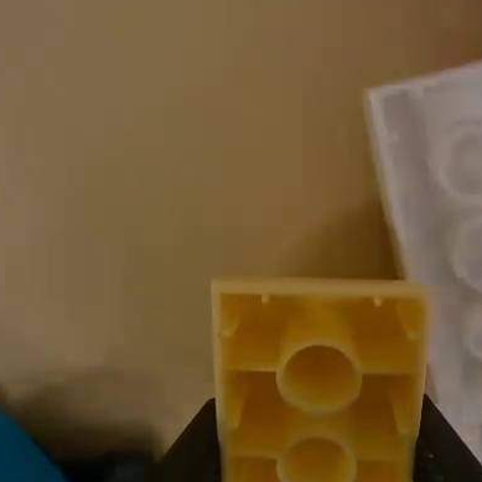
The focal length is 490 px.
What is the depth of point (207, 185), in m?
0.10
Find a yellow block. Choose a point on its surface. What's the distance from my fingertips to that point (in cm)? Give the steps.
Where the fingertips would meet: at (315, 425), depth ≈ 9.5 cm
Yellow block: at (321, 425), depth ≈ 7.1 cm
Ahead = object depth − fingertip depth = 7.1 − 9.5 = -2.4 cm
Right of the fingertips ≈ 0.1 cm
Down from the fingertips ≈ -0.9 cm
Straight-line distance = √(ahead² + right² + down²) = √((-2.4)² + 0.1² + (-0.9)²) = 2.6 cm
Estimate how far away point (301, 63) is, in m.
0.09
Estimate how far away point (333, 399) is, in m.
0.07
